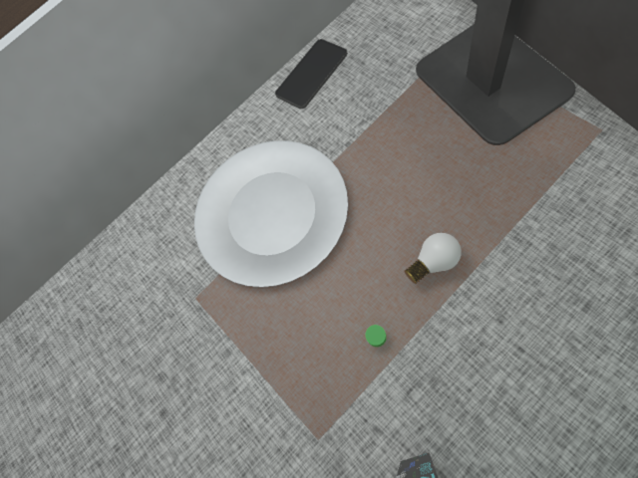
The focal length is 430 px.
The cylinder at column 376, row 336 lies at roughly 60cm from the camera.
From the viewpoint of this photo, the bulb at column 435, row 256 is 59cm away.
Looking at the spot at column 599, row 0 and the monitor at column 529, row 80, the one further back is the monitor at column 529, row 80.
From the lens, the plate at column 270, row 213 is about 72cm away.
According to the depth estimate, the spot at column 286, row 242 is 70cm from the camera.
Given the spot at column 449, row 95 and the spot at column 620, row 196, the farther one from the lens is the spot at column 449, row 95.
